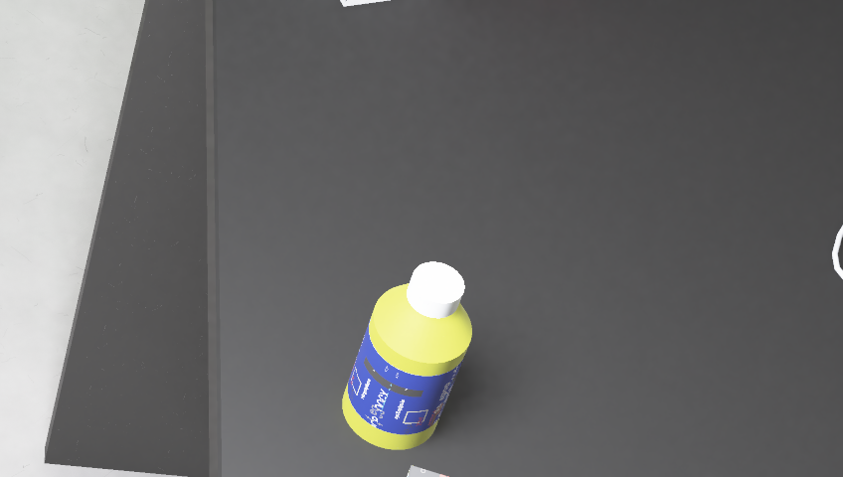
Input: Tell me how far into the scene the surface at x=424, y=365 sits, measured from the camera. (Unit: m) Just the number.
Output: 1.45
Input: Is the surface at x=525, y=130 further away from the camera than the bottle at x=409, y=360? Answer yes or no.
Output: Yes.
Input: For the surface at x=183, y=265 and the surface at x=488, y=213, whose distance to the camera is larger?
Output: surface at x=183, y=265
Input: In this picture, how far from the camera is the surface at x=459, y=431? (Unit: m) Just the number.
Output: 1.53
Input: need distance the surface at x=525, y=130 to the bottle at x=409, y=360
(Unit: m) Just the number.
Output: 0.31
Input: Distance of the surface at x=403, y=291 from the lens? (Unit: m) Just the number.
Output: 1.46
